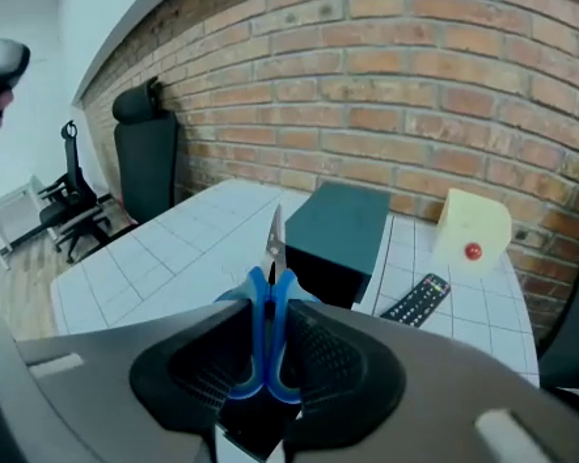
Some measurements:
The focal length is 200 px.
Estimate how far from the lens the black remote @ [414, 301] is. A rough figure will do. It's about 255 mm away.
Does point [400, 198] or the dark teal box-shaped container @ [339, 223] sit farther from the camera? Point [400, 198] lies farther out.
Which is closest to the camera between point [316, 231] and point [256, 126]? Point [316, 231] is closer to the camera.
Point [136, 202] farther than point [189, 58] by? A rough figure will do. By about 323 mm.
